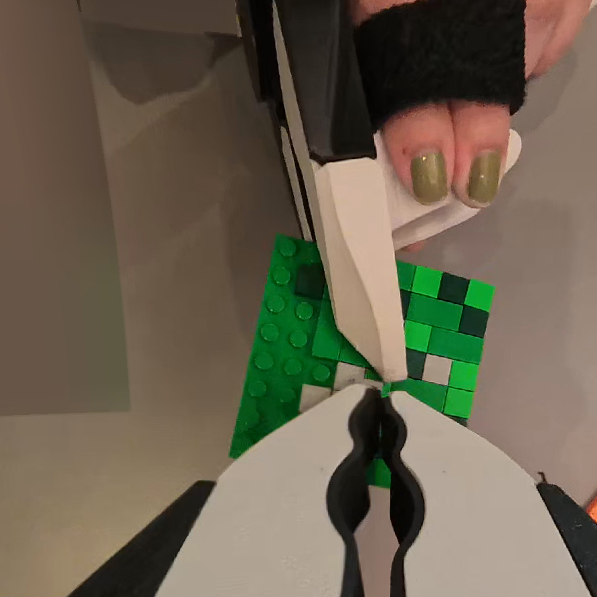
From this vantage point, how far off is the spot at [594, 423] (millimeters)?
232 millimeters
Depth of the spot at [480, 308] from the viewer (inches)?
6.1 inches
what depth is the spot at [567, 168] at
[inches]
10.1 inches
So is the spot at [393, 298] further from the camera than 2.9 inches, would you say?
Yes
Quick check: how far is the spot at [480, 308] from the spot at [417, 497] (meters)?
0.084 meters
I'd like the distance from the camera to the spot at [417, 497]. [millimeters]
85 millimeters
